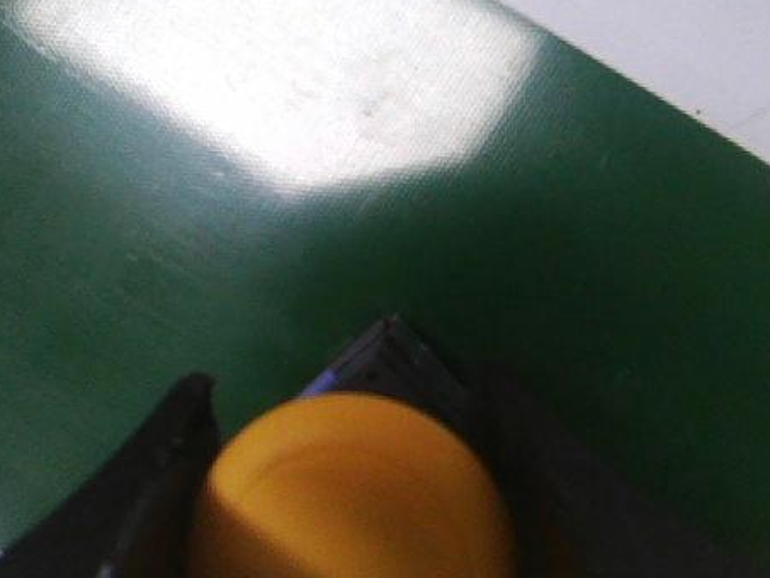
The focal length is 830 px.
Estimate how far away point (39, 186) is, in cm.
16.8
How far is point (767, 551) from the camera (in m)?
0.160
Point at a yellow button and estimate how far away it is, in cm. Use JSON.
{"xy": [351, 517], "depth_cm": 8.9}
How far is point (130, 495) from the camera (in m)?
0.082
